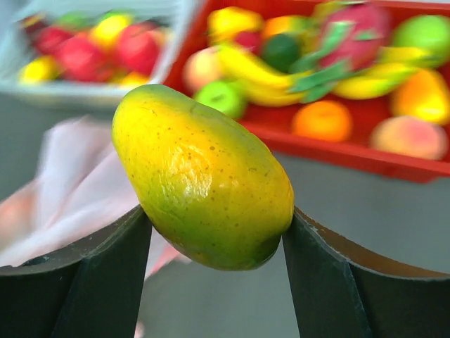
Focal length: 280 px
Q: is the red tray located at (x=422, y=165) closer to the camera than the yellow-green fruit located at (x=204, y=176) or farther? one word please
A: farther
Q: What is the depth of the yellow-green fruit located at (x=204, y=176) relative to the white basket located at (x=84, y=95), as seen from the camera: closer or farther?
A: closer
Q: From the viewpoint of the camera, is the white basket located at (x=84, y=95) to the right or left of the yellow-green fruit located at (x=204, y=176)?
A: left
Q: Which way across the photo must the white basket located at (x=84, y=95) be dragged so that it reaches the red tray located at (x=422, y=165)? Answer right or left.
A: right
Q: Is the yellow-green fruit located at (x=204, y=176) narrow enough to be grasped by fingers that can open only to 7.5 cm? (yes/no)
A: yes
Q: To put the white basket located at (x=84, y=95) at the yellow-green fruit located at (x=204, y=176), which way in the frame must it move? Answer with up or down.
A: down
